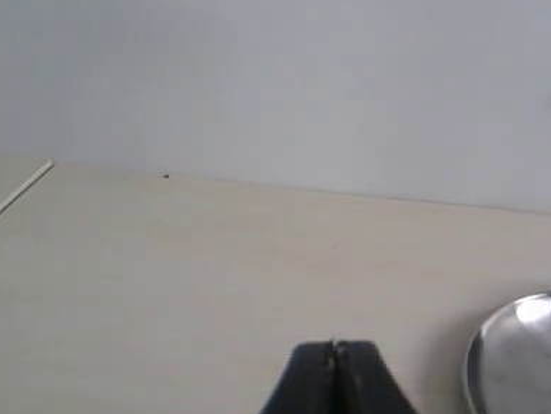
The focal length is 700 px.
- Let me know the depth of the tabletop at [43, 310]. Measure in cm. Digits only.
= 55.0
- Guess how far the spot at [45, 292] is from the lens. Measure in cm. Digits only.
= 56.9
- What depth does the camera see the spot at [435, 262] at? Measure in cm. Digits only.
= 61.7
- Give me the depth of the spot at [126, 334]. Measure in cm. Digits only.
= 52.4
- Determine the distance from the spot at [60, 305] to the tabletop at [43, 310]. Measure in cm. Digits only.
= 1.2
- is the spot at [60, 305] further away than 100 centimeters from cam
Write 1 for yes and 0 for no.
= 0
